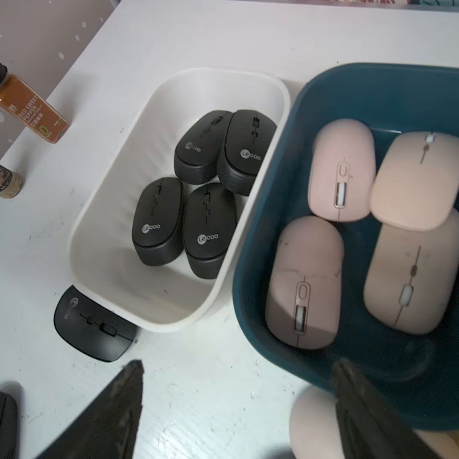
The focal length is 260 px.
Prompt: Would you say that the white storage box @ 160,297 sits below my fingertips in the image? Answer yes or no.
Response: no

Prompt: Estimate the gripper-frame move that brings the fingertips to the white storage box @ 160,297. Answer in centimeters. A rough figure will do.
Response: left by 8 centimeters; down by 9 centimeters; forward by 15 centimeters

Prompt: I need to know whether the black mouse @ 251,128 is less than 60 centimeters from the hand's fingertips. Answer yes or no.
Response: yes

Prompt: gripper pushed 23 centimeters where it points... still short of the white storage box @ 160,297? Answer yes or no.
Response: no

